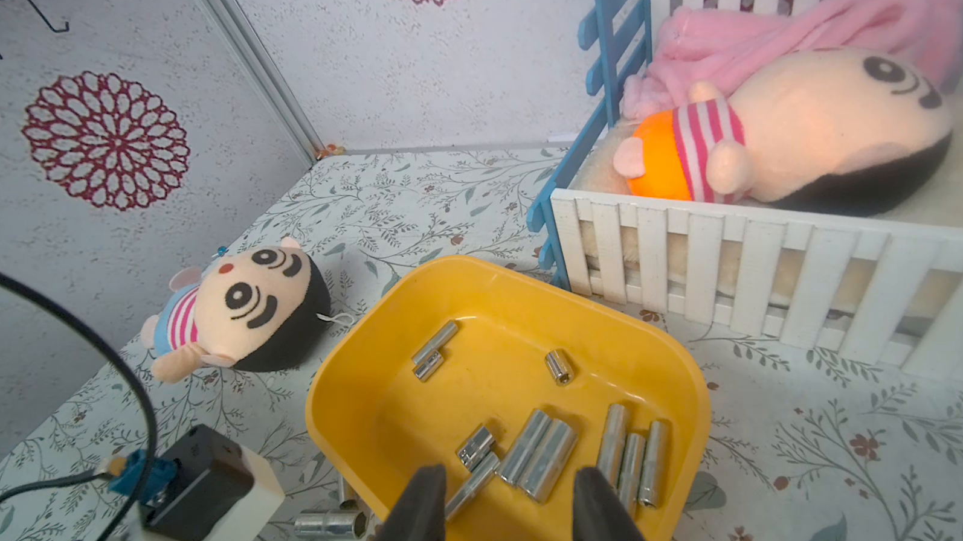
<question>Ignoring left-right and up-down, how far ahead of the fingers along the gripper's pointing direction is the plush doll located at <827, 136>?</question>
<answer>About 17.0 cm.</answer>
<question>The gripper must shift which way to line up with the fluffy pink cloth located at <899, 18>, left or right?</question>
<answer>Right.</answer>
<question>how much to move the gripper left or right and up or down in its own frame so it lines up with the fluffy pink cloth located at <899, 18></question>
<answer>Right: 24.9 cm, up: 10.2 cm.</answer>
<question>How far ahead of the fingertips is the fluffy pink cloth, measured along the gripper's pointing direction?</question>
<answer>About 23.4 cm.</answer>
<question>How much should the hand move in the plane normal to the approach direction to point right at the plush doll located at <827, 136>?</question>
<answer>Right: 17.8 cm, up: 4.5 cm.</answer>
